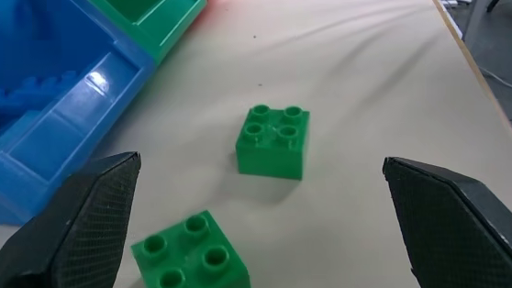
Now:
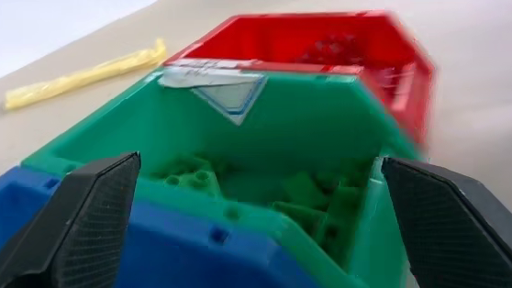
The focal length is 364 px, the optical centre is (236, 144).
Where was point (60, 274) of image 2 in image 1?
on the gripper
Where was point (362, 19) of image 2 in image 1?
out of view
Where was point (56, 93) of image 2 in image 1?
out of view
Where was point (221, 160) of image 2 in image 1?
hidden
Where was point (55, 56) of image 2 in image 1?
out of view
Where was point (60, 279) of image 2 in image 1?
on the gripper
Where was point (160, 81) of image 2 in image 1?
out of view
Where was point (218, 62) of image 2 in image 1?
out of view
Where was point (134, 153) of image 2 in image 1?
on the gripper
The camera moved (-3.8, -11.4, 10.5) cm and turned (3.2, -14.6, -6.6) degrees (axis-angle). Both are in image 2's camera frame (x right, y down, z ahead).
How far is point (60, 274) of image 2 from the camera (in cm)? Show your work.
Same point in image 1: it moves with the camera, so can't triangulate
Depth ≈ 5.8 cm
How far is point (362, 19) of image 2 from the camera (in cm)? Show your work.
Same point in image 1: out of view, so can't triangulate
Depth ≈ 29.2 cm
